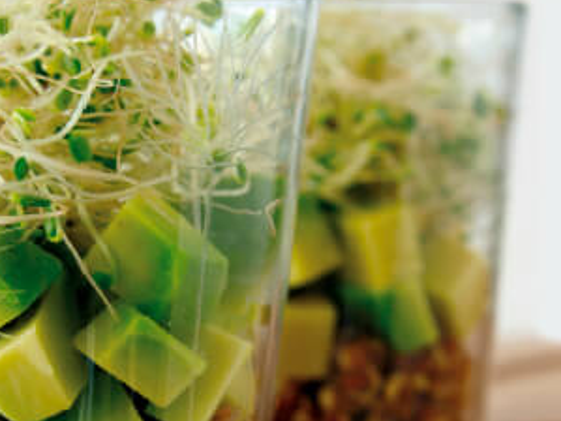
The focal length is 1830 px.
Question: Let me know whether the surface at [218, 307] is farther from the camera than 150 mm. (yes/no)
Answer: Yes

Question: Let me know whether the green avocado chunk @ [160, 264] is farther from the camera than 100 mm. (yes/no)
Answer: Yes

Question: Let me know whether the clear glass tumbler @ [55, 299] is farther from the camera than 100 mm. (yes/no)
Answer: Yes

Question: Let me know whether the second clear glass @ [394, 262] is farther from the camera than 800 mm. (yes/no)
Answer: No

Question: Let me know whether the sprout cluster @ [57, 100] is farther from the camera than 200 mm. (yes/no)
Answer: Yes

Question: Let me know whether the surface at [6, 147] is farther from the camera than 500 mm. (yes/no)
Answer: No

